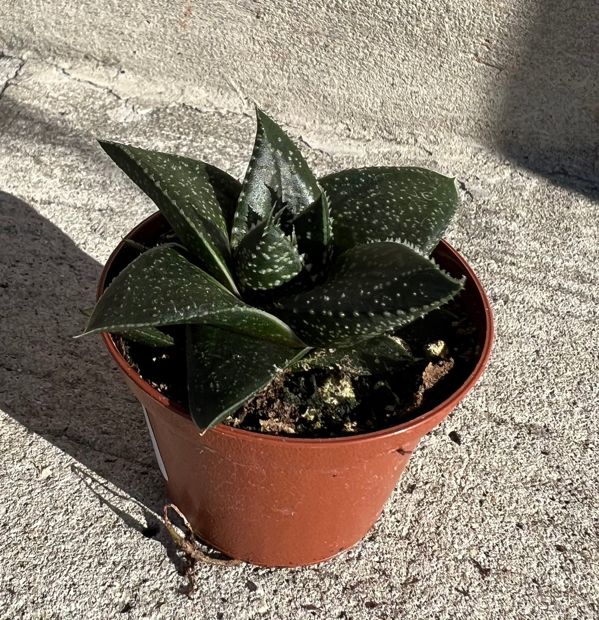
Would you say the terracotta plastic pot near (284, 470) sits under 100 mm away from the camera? No.
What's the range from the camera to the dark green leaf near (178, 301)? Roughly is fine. It's 23 cm away.
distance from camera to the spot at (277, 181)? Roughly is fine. 26 cm from the camera.
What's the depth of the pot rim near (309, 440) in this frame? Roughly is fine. Approximately 24 cm.
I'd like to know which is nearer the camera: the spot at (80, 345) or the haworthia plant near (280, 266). the haworthia plant near (280, 266)
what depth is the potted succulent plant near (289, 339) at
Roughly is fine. Roughly 24 cm.
